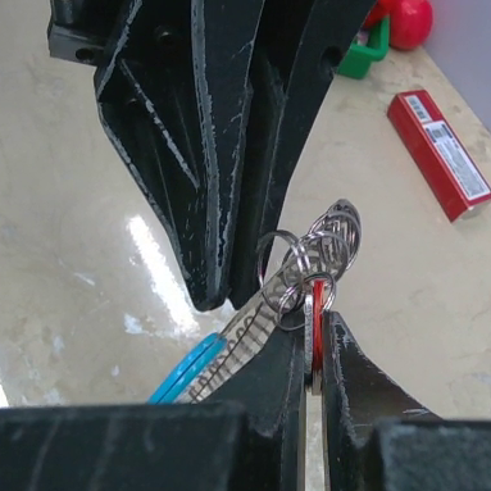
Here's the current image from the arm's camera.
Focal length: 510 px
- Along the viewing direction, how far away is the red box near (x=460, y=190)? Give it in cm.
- 63.0cm.
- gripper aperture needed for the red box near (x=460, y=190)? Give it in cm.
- 6.3cm or so.
